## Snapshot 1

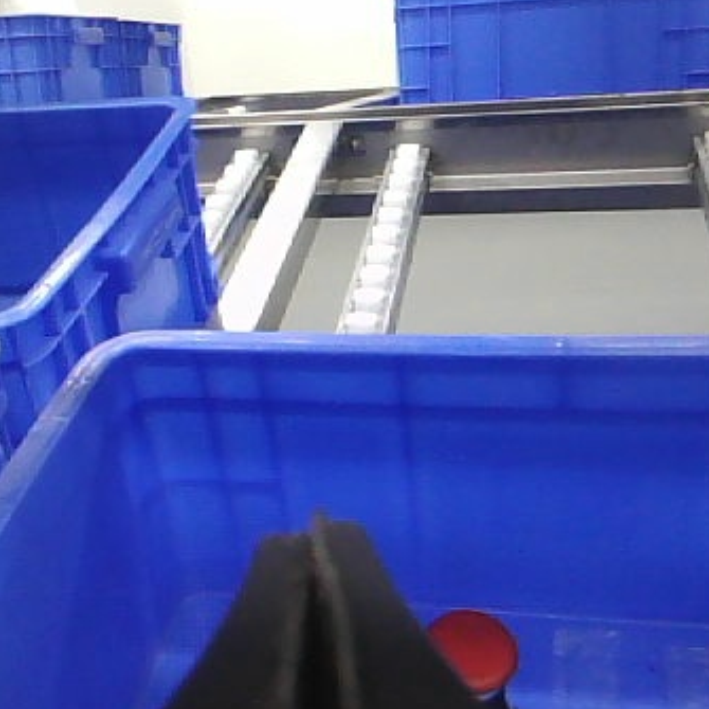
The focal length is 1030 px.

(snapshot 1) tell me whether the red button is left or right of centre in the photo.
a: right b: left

a: right

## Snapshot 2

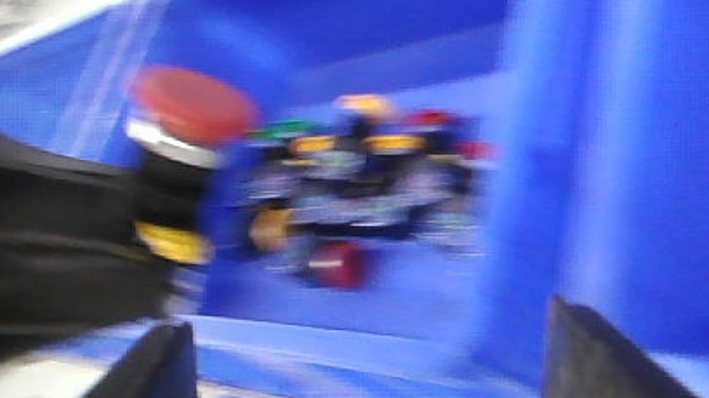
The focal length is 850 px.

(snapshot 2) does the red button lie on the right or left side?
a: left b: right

a: left

